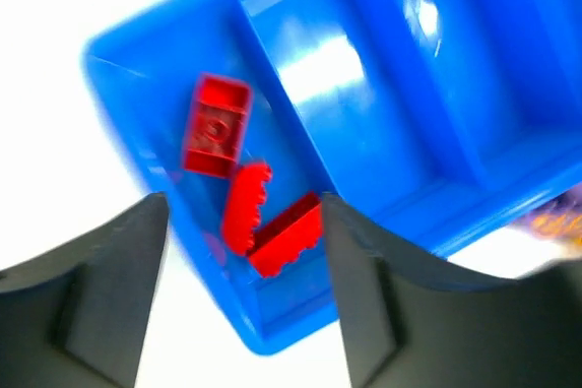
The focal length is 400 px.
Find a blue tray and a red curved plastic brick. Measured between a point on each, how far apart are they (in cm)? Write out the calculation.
Blue tray: pixel (404, 43), depth ≈ 25.6 cm
Red curved plastic brick: pixel (247, 195), depth ≈ 25.9 cm
Difference across the image ≈ 14.2 cm
Depth difference = 25.9 - 25.6 = 0.3 cm
Straight-line distance = sqrt(difference across the image^2 + depth difference^2) = sqrt(14.2^2 + 0.3^2) = 14.2 cm
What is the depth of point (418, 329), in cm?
6.2
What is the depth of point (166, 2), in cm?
19.8
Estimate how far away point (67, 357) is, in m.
0.075
